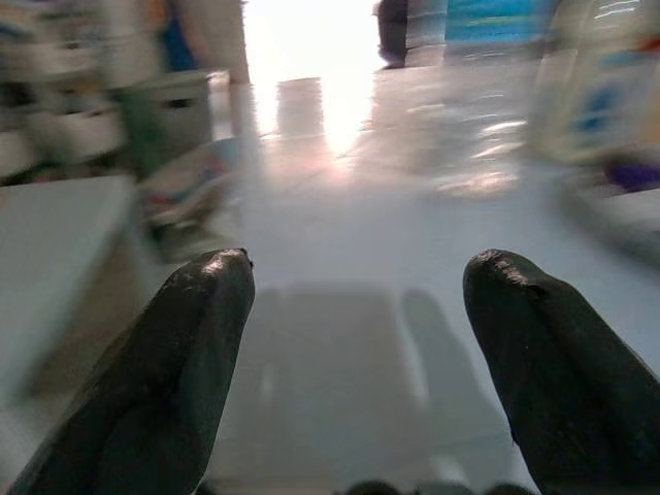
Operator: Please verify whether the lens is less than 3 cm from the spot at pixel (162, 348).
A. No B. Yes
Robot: A
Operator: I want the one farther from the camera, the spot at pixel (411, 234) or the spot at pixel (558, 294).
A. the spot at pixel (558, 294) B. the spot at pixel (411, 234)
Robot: B
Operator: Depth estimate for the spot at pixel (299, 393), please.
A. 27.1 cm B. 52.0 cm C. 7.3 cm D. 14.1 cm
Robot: D
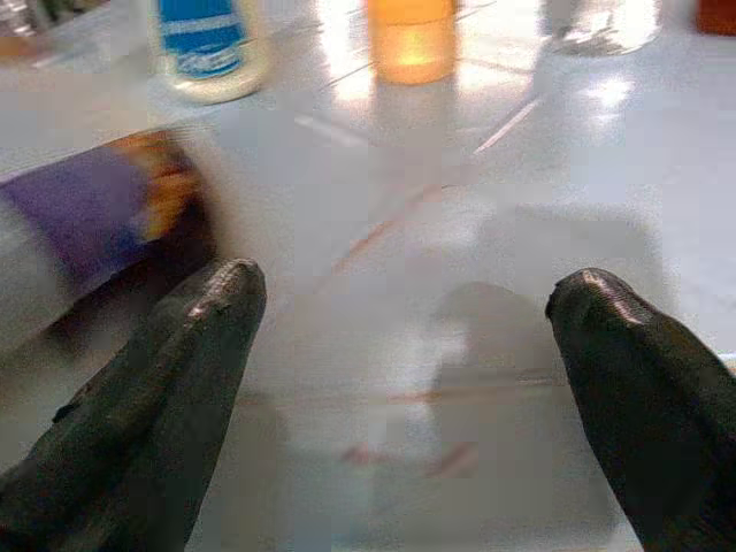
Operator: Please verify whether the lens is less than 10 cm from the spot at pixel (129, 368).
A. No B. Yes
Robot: B
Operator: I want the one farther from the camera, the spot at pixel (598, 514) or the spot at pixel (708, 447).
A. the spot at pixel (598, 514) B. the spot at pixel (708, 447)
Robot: A
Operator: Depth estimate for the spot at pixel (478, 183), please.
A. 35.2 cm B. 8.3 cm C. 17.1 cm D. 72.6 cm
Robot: C
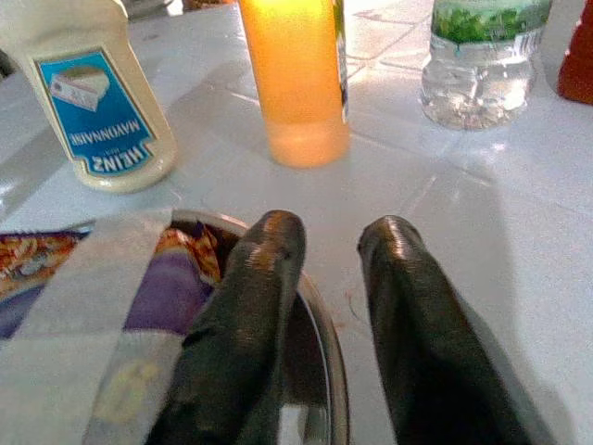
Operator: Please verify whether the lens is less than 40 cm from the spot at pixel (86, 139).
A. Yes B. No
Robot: A
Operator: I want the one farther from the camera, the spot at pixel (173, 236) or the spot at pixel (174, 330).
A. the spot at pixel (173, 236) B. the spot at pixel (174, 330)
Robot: A
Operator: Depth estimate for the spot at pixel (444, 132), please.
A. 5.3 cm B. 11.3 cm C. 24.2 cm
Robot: C
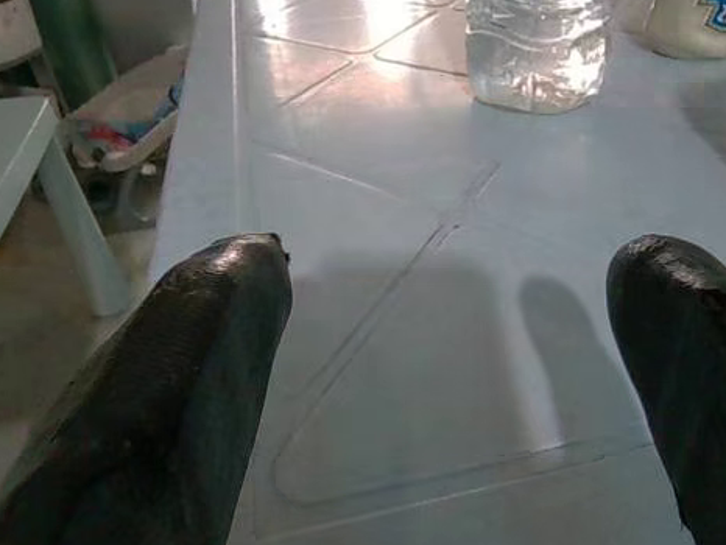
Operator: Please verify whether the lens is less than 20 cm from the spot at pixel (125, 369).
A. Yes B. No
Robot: A
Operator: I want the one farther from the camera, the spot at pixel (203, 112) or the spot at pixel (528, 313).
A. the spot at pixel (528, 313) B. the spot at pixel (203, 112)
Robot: B
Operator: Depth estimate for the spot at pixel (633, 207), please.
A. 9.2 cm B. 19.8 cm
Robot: B
